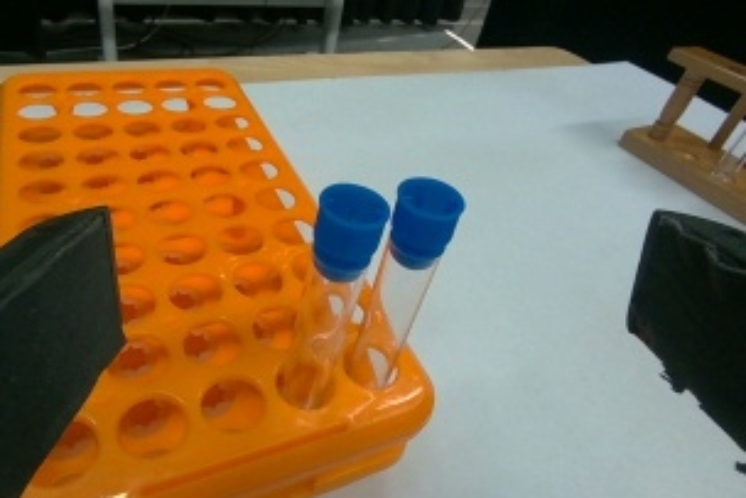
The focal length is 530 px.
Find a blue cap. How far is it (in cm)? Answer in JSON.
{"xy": [354, 209], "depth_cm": 12.0}
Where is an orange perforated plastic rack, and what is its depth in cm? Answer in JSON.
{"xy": [148, 143], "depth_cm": 25.2}
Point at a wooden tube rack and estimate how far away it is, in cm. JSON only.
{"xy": [666, 143], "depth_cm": 42.7}
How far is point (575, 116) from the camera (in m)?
0.481
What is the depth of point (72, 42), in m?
1.869
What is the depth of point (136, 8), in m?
2.004
